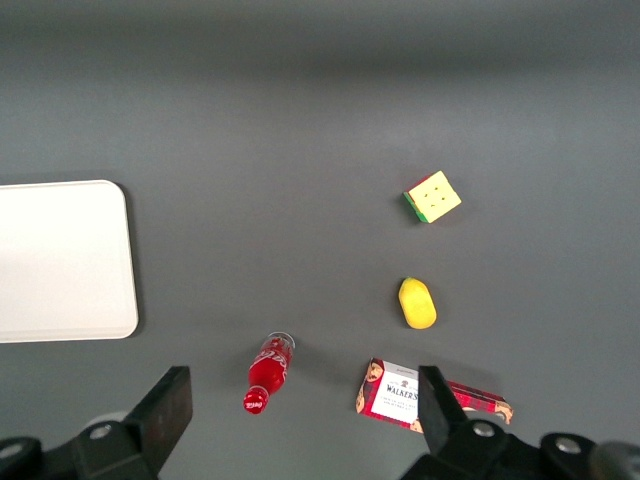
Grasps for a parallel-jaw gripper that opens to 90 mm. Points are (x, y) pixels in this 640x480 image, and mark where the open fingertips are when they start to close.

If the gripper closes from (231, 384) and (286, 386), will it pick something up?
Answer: Yes

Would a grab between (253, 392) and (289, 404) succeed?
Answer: No

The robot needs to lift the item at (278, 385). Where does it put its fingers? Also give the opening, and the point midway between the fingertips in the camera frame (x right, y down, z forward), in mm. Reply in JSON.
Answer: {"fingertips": [[243, 380], [279, 393]], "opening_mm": 49, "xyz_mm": [-82, 190, 498]}

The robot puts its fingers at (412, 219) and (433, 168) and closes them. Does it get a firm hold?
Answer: Yes

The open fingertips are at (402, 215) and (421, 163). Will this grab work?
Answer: No

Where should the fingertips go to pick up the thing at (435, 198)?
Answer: [[419, 173], [439, 221]]

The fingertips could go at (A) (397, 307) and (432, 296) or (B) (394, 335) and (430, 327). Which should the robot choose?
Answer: A

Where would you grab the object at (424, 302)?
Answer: [[395, 308], [433, 294]]

